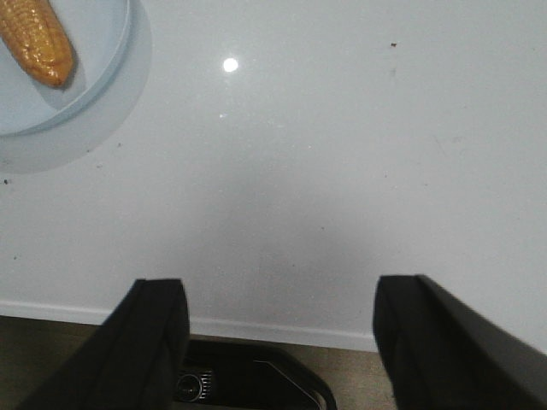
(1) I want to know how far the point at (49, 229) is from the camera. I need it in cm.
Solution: The picture puts the point at (49, 229) at a depth of 29.5 centimetres.
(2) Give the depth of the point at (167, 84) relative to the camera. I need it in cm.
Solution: In this image, the depth of the point at (167, 84) is roughly 31.2 centimetres.
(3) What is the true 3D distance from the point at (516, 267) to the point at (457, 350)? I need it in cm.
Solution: distance from the point at (516, 267) to the point at (457, 350) is roughly 21.0 centimetres
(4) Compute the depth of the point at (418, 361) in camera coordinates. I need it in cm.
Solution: From where the picture was taken, the point at (418, 361) is about 8.1 centimetres away.
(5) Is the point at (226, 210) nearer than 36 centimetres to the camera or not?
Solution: yep
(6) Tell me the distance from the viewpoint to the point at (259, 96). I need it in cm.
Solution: The point at (259, 96) appears at a camera distance of 30.2 centimetres.
